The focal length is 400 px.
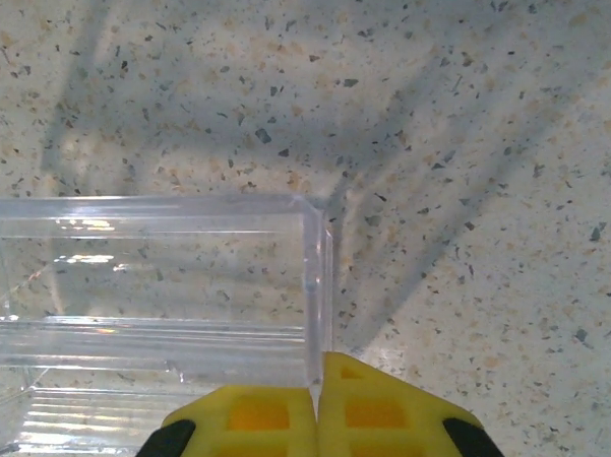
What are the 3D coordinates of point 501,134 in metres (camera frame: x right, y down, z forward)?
(0.053, -0.025, 0.106)

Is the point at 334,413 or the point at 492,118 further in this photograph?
the point at 492,118

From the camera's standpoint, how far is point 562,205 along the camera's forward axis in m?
0.109

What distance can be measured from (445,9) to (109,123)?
0.326 ft

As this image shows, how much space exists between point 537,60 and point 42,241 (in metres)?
0.159

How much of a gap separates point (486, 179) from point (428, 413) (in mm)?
70

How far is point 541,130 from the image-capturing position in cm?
10.5

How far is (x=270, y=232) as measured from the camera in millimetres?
123

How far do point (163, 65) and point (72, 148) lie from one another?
3.9 centimetres

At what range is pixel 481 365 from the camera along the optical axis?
124mm

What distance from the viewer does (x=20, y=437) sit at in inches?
6.17

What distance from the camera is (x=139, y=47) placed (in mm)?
112

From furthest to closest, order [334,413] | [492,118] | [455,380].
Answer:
[455,380] → [492,118] → [334,413]

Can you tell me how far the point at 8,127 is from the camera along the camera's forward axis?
123mm

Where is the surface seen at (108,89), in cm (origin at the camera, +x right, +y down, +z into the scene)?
(-5.8, -4.1, 11.6)

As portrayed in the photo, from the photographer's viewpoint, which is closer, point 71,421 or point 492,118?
point 492,118

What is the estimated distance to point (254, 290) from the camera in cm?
12.8

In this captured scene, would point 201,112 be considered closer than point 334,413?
No

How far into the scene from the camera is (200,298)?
0.430 feet

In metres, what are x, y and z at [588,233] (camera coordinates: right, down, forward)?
(0.080, 0.001, 0.110)

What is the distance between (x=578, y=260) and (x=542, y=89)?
0.162 ft

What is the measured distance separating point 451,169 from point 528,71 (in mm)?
31

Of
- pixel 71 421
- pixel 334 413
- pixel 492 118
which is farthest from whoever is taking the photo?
pixel 71 421
